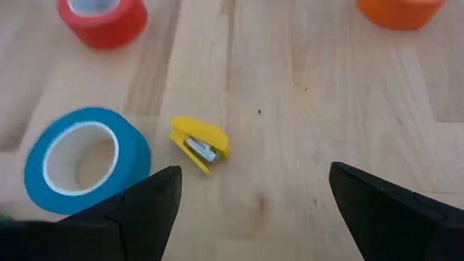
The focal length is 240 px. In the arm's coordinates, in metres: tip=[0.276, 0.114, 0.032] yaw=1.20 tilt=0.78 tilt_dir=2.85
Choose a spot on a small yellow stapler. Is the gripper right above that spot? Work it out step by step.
Small yellow stapler: at (199, 143)
Spot straight below the gripper: (255, 186)
Gap right in the picture ≈ -0.033 m
Gap up in the picture ≈ 0.024 m
Picture right, in the arm's axes = (cos(yaw), sin(yaw)) = (cos(1.20), sin(1.20)) = (0.362, 0.932)
Picture up, in the arm's axes = (-sin(yaw), cos(yaw)) = (-0.932, 0.362)
Move = gap right × picture right + gap up × picture up = -0.033 × (0.362, 0.932) + 0.024 × (-0.932, 0.362) = (-0.034, -0.022) m
Goal = tip + move = (0.276, 0.114) + (-0.034, -0.022) = (0.242, 0.092) m
Distance to move = √((-0.034)² + (-0.022)²) = 0.040 m
Lined up (within 0.02 m)? 0.040 ≥ 0.02, so no
